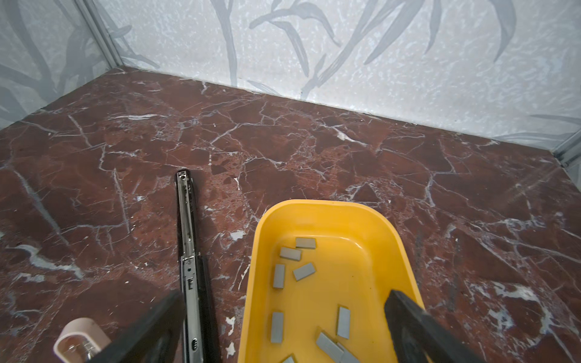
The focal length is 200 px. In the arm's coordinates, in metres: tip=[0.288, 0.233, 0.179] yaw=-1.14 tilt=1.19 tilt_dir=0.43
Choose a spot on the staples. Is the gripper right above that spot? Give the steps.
Staples: pixel (304, 272)
Where the gripper would land: (280, 341)
Offset right in the image ≈ 0.031 m
Offset up in the image ≈ 0.067 m
Image right, in the arm's axes = (cos(yaw), sin(yaw)) = (cos(-1.14), sin(-1.14)) = (0.418, -0.909)
Image up, in the arm's axes = (-sin(yaw), cos(yaw)) = (0.909, 0.418)
Move = offset right · image right + offset up · image up = 0.031 · (0.418, -0.909) + 0.067 · (0.909, 0.418) = (0.074, 0.000) m
Target = tip + move = (0.288, 0.233) + (0.074, 0.000) = (0.362, 0.233) m
Distance to move = √(0.074² + 0.000²) = 0.074 m
Lined up (within 0.02 m)? 0.074 ≥ 0.02, so no
